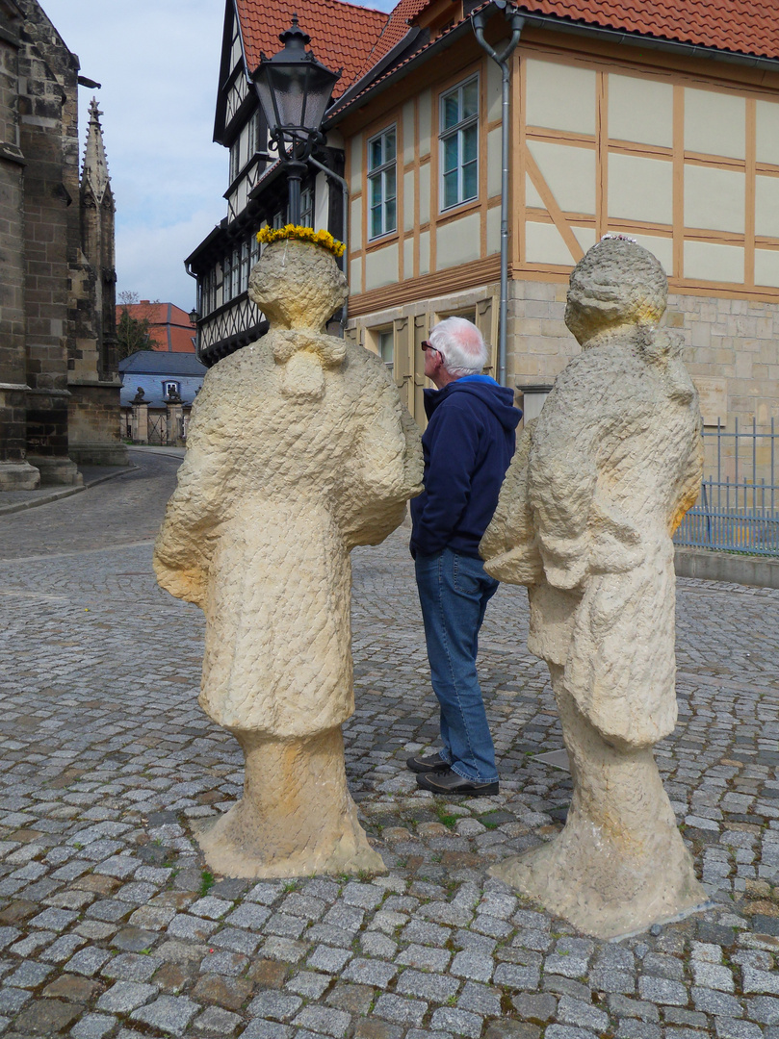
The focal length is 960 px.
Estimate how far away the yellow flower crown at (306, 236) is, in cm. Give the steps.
Edge pixels: (257, 233), (345, 248)
True span ≈ 27.2 cm
Span in the image = √((345 − 257)² + (248 − 233)²) = 89 px
Distance from the camera = focal length × true span / span in the image = 960 × 27.2 / 89 = 293.4 cm
